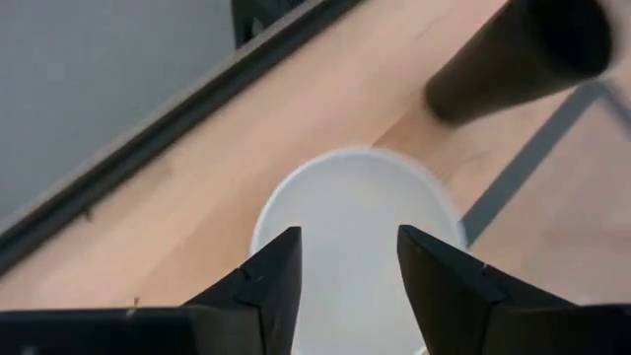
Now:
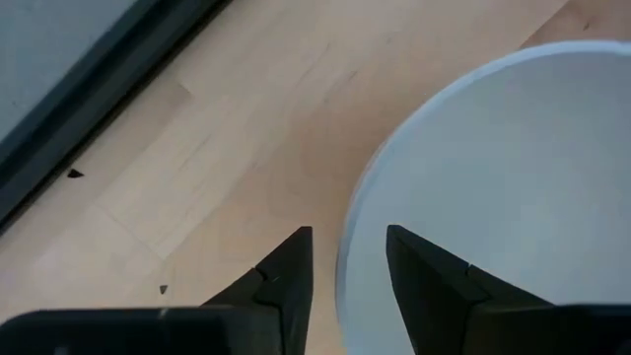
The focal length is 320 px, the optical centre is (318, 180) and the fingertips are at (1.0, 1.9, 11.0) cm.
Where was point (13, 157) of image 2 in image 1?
[56, 202]
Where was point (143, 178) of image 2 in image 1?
[133, 224]
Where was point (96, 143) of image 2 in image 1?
[108, 198]
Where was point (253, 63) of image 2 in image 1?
[216, 154]
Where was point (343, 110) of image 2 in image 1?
[266, 186]
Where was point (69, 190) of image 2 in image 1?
[81, 230]
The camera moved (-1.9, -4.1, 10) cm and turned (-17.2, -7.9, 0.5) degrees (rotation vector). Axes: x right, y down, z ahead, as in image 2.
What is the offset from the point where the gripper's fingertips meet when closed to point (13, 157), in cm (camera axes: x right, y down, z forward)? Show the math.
In image 1: (56, 202)
Lens distortion: small
With the camera's turn undone = (56, 202) rotated by (17.2, 7.9, -0.5) degrees = (118, 109)
Parallax in x = 118 - 13 = 105 px
Pixels from centre = 118 - 318 = -200 px
Depth = (focal length * move right - pixels from centre * move ahead) / parallax = (320 * (-1.9) - (-200) * 10) / 105 = (-608 - (-2000)) / 105 = 1392 / 105 = 13.3 cm
Right of the camera = (x - centre x) * depth / focal length = (13 - 318) * 13.3 / 320 = -12.7 cm
Down from the camera = (y - centre y) * depth / focal length = (157 - 180) * 13.3 / 320 = -1.0 cm
Offset = (right, down, depth) - fingertips = (-12.7, -1.0, 13.3) - (1.0, 1.9, 11.0) = (-13.7, -2.9, 2.3) cm
Is that point where the fingertips would close? no
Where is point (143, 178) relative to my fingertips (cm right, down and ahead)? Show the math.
In image 1: (133, 224)
Lens distortion: small
With the camera's turn undone = (133, 224) rotated by (17.2, 7.9, -0.5) degrees = (187, 129)
Parallax in y = 129 - 178 = -49 px
Pixels from centre = 129 - 180 = -51 px
Depth = (focal length * move down - pixels from centre * move ahead) / parallax = (320 * (-4.1) - (-51) * 10) / (-49) = (-1312 - (-510)) / (-49) = -802 / (-49) = 16.4 cm
Right of the camera = (x - centre x) * depth / focal length = (143 - 318) * 16.4 / 320 = -9.0 cm
Down from the camera = (y - centre y) * depth / focal length = (178 - 180) * 16.4 / 320 = -0.1 cm
Offset = (right, down, depth) - fingertips = (-9.0, -0.1, 16.4) - (1.0, 1.9, 11.0) = (-10.0, -2.0, 5.4) cm
Is that point where the fingertips would close? no
